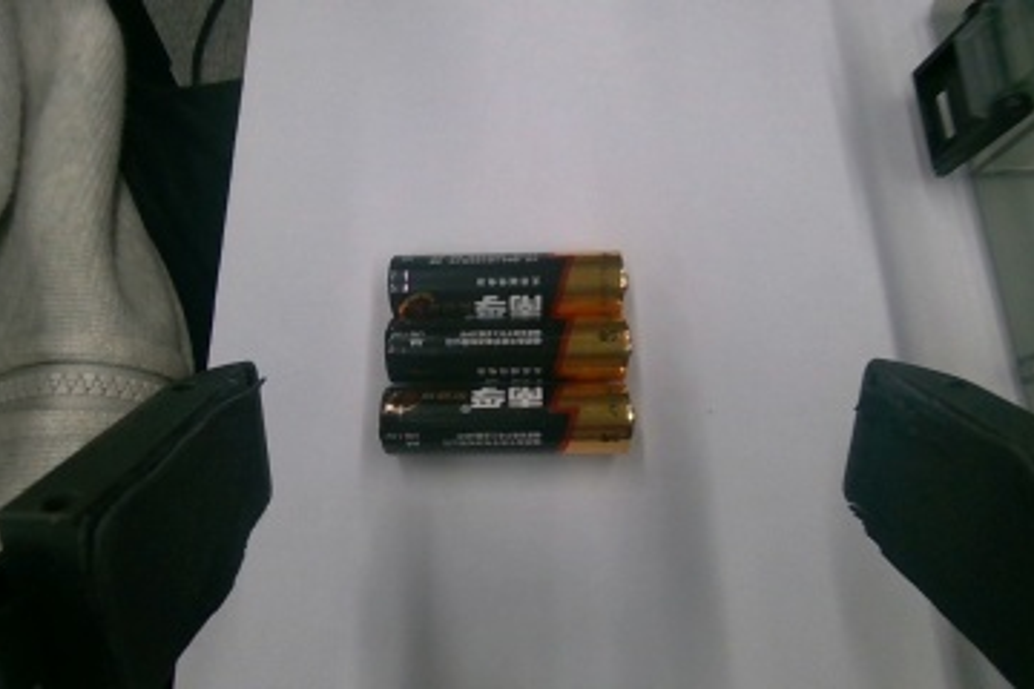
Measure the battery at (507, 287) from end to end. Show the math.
Real size ≈ 4.8 cm
Opposite edges: (389, 287), (624, 287)
Size in pixels = 624 − 389 = 235 px
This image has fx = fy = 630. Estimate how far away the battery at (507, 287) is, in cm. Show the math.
Distance from the camera = focal length × real size ÷ size in pixels = 630 × 4.8 ÷ 235 = 12.9 cm
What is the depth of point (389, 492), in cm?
13.0
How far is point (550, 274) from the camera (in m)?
0.127
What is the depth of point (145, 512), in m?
0.062
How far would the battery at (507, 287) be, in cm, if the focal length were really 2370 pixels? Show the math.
Distance from the camera = focal length × real size ÷ size in pixels = 2370 × 4.8 ÷ 235 = 48.4 cm
